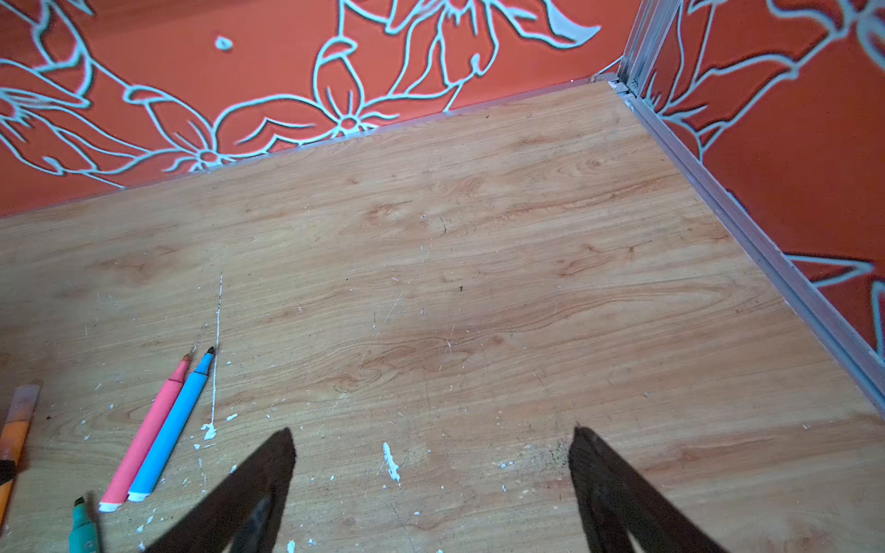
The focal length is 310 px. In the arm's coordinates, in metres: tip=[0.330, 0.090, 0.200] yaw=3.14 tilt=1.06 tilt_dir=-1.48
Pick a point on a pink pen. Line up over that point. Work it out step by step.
Pink pen: at (118, 490)
Spot straight below the gripper: (467, 469)
Gap right in the image ≈ -0.295 m
Gap up in the image ≈ -0.010 m
Image right, in the arm's axes = (cos(yaw), sin(yaw)) = (cos(3.14), sin(3.14)) = (-1.000, 0.002)
Image up, in the arm's axes = (-sin(yaw), cos(yaw)) = (-0.002, -1.000)
Move = gap right × image right + gap up × image up = -0.295 × (-1.000, 0.002) + (-0.010) × (-0.002, -1.000) = (0.295, 0.009) m
New position = tip + move = (0.330, 0.090) + (0.295, 0.009) = (0.625, 0.099) m
Length of the move = √(0.295² + 0.009²) = 0.295 m
Lined up before moving (within 0.02 m)? 0.295 ≥ 0.02, so no
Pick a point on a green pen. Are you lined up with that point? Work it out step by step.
Green pen: at (84, 534)
Spot straight below the gripper: (467, 469)
Gap right in the image ≈ -0.310 m
Gap up in the image ≈ -0.037 m
Image right, in the arm's axes = (cos(yaw), sin(yaw)) = (cos(3.14), sin(3.14)) = (-1.000, 0.002)
Image up, in the arm's axes = (-sin(yaw), cos(yaw)) = (-0.002, -1.000)
Move = gap right × image right + gap up × image up = -0.310 × (-1.000, 0.002) + (-0.037) × (-0.002, -1.000) = (0.310, 0.036) m
New position = tip + move = (0.330, 0.090) + (0.310, 0.036) = (0.640, 0.126) m
Length of the move = √(0.310² + 0.036²) = 0.312 m
Lined up (within 0.02 m)? 0.312 ≥ 0.02, so no
